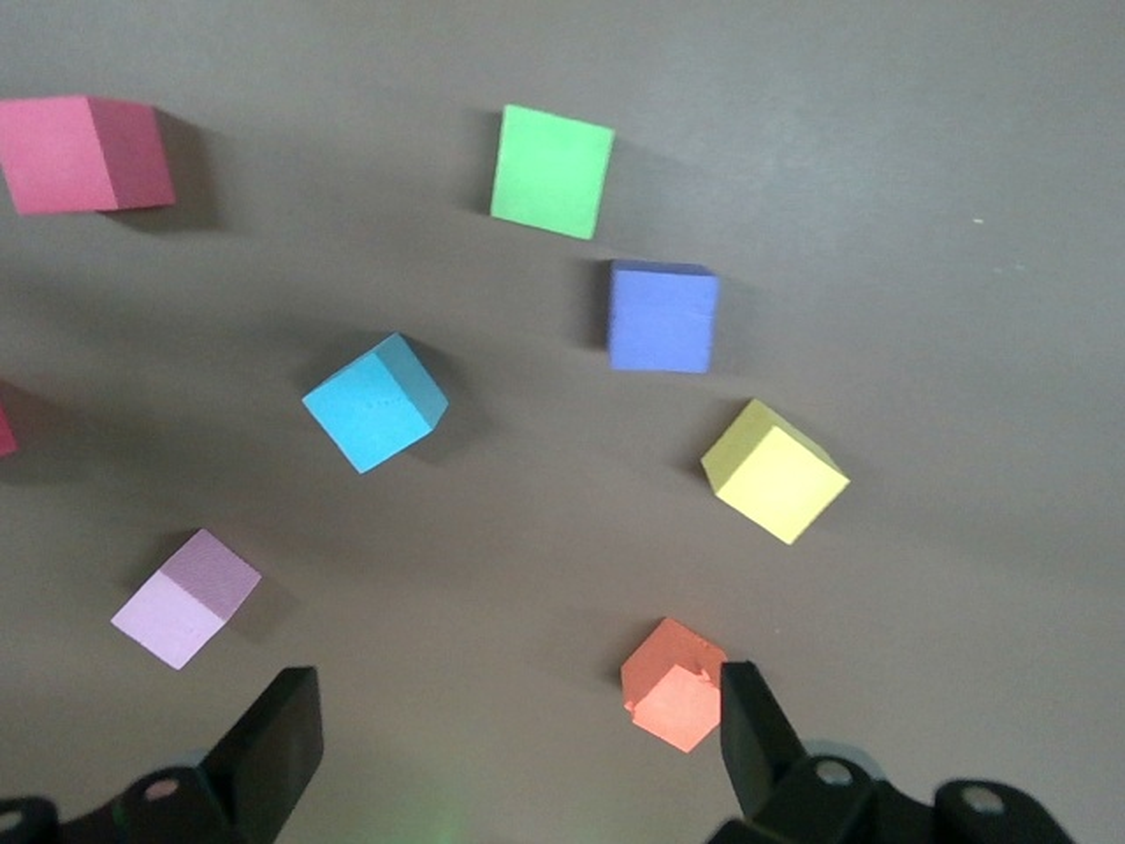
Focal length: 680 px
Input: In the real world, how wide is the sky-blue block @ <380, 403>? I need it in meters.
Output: roughly 0.074 m
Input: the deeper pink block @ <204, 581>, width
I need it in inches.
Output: Something like 2.2 in.
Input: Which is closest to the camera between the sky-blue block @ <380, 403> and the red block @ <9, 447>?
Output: The sky-blue block sits closer.
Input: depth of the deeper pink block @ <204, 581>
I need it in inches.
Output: Roughly 19.1 in.
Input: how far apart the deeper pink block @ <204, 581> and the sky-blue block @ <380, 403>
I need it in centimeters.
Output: Straight line: 20.2 cm.
